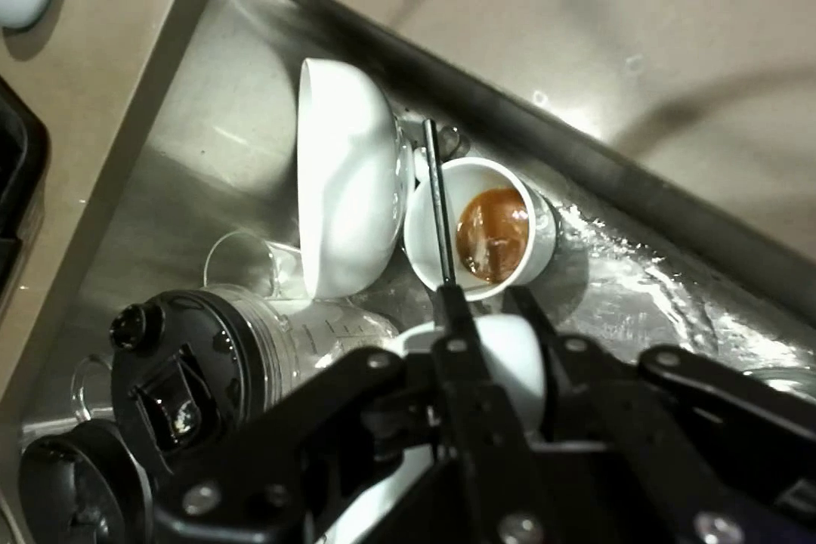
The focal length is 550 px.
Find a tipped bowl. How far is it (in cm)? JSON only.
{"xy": [351, 181], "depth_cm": 31.9}
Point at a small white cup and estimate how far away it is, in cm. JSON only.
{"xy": [490, 233], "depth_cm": 38.9}
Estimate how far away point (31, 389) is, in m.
0.405
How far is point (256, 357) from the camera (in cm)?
26.8
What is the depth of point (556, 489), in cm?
8.6
